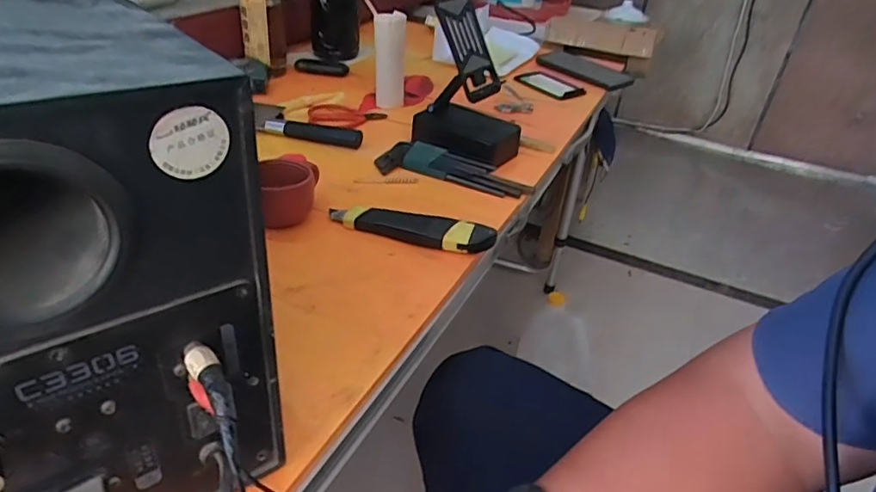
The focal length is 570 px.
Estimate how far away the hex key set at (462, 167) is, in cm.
65.6
